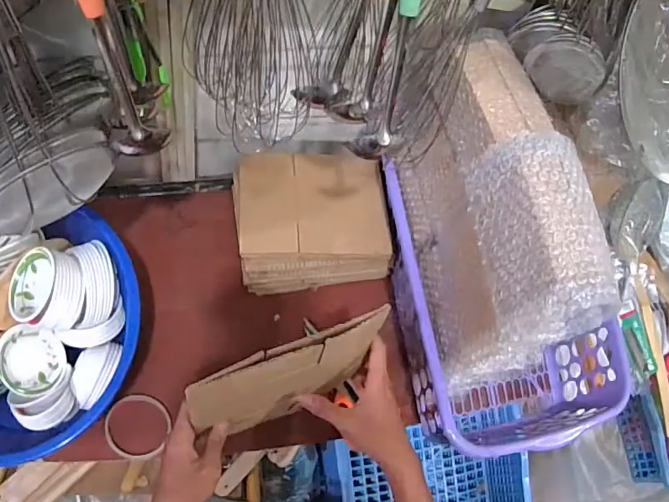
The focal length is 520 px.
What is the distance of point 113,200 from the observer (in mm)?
736

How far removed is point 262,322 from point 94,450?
0.289m

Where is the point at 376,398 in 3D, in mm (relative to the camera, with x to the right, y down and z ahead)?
(48, 152, 522)

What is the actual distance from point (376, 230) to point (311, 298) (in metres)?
0.132

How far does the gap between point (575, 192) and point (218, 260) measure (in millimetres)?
499

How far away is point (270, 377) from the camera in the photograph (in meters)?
0.464

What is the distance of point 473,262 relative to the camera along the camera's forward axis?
537mm

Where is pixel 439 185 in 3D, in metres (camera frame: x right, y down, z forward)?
(0.126, -0.076, 0.606)

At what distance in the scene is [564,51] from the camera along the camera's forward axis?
493mm

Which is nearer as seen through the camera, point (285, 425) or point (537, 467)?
point (285, 425)

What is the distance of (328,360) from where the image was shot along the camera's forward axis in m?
0.494

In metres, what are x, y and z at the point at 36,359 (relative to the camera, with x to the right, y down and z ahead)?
(-0.350, 0.135, 0.534)

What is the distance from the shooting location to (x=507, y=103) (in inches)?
19.41

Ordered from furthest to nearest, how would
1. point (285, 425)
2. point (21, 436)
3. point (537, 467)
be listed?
point (537, 467) → point (285, 425) → point (21, 436)

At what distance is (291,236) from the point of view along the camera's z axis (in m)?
0.679

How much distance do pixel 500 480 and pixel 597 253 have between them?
80.2 centimetres

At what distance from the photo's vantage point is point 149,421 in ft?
1.963

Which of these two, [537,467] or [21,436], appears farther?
[537,467]

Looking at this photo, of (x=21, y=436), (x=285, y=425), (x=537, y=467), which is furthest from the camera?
(x=537, y=467)

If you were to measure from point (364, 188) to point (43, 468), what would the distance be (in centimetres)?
76.1

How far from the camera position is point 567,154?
1.523 ft

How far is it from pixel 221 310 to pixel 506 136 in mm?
438
